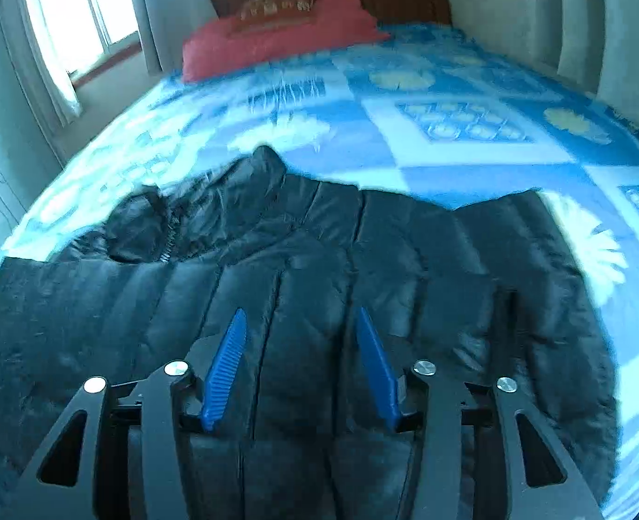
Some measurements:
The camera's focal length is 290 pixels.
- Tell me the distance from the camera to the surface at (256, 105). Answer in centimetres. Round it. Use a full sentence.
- The camera is separated from the surface at (256, 105) by 47 cm.
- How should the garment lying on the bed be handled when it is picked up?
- Grasp a fold of the soft fabric gently and lift it slowly, so that it does not snag or tear.
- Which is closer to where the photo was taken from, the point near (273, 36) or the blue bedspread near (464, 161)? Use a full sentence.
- Between the blue bedspread near (464, 161) and the point near (273, 36), the nearer to the camera turns out to be the blue bedspread.
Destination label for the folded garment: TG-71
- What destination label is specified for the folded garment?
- TG-71
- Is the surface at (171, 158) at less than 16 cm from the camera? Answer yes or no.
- no
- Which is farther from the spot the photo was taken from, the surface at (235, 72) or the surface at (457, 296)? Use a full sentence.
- Depth comparison of the surface at (235, 72) and the surface at (457, 296): the farther is the surface at (235, 72).
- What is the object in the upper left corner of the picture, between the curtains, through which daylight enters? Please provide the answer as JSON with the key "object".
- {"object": "window"}
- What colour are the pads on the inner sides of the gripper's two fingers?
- Blue
